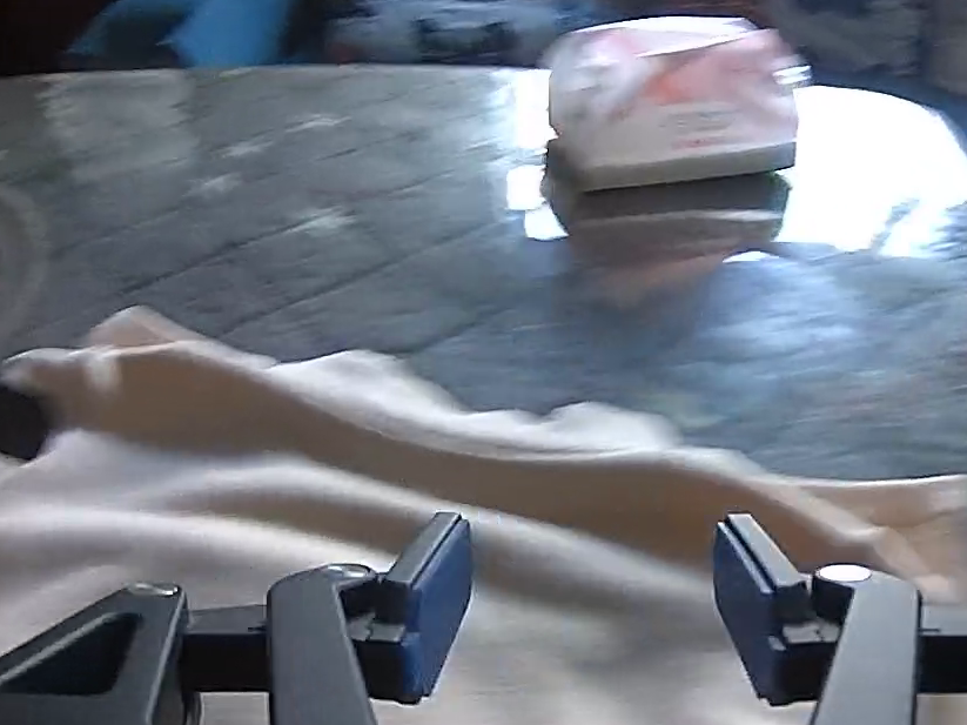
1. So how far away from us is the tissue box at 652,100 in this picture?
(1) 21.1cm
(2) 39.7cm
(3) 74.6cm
2
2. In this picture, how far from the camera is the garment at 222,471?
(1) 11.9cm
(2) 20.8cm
2
